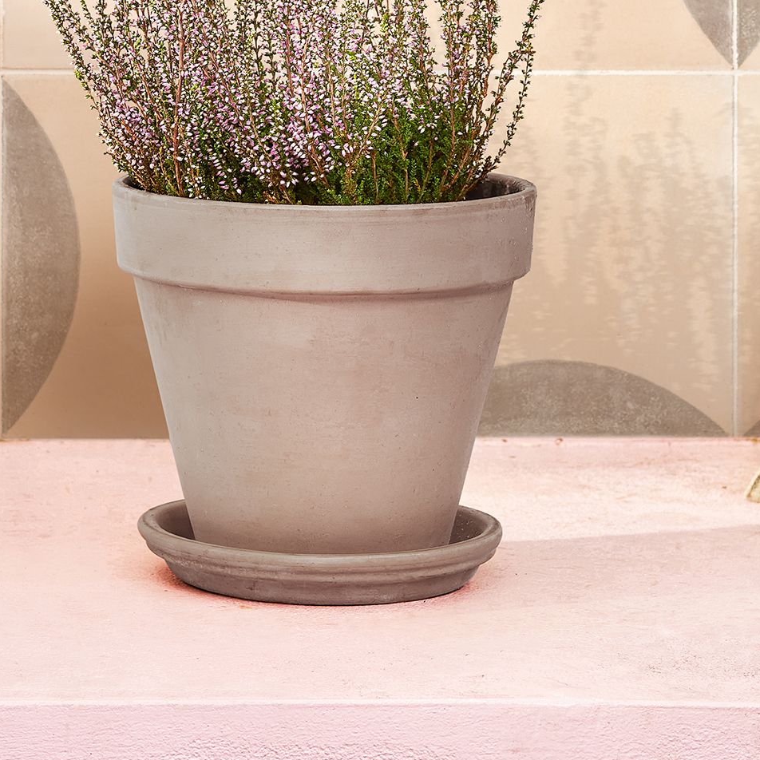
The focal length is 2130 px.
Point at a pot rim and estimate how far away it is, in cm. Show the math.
Pixel: (353, 211)
Edges: (116, 187), (532, 197)
Size in pixels = sqrt((532 - 116)^2 + (197 - 187)^2) = 416 px
Actual size ≈ 19.7 cm
Depth = focal length * actual size / size in pixels = 2130 * 19.7 / 416 = 100.9 cm
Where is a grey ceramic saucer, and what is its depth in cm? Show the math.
Pixel: (322, 568)
Edges: (149, 547), (480, 565)
Size in pixels = sqrt((480 - 149)^2 + (565 - 547)^2) = 331 px
Actual size ≈ 15.8 cm
Depth = focal length * actual size / size in pixels = 2130 * 15.8 / 331 = 101.7 cm
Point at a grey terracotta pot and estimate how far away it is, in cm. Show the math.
Pixel: (324, 358)
Edges: (166, 412), (528, 264)
Size in pixels = sqrt((528 - 166)^2 + (412 - 264)^2) = 391 px
Actual size ≈ 18.4 cm
Depth = focal length * actual size / size in pixels = 2130 * 18.4 / 391 = 100.2 cm
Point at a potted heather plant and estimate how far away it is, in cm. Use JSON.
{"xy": [307, 178], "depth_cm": 103.3}
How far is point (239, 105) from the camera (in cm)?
102.2
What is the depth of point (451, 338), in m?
1.00
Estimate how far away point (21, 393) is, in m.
1.32
